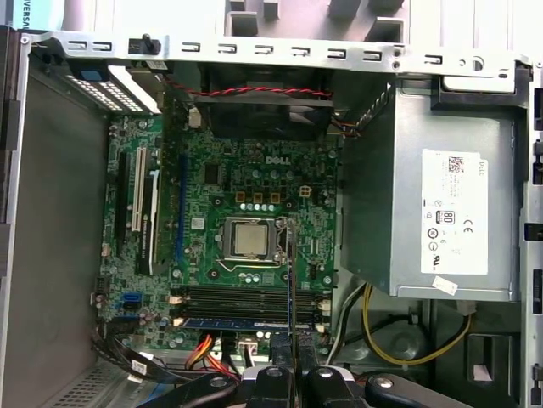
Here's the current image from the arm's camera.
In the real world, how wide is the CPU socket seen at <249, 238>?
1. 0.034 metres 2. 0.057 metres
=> 2.
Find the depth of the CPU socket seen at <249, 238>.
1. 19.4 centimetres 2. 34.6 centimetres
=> 2.
